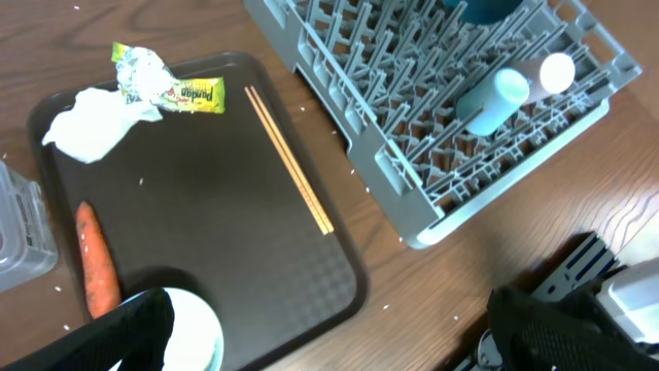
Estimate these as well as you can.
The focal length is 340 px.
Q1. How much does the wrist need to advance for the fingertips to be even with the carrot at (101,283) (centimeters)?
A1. 19.1cm ahead.

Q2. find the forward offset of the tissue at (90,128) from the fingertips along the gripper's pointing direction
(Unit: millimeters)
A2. 317mm.

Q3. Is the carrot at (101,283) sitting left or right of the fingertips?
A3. Pretty sure it's left.

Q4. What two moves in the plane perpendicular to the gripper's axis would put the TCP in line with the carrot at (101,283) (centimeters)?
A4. In gripper coordinates, pointing the fingers straight at the carrot at (101,283) calls for a shift of 23.8cm left and 16.9cm down.

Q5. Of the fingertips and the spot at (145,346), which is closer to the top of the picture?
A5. The fingertips are closer to the top edge than the spot at (145,346).

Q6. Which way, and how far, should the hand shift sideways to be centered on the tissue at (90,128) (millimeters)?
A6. 292mm left to line up with the tissue at (90,128).

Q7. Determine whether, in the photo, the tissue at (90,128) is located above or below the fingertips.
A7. In the photo, the tissue at (90,128) is above the fingertips.

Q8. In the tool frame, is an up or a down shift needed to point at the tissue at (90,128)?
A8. In the gripper's frame, pointing straight at the tissue at (90,128) requires the gripper to move down.

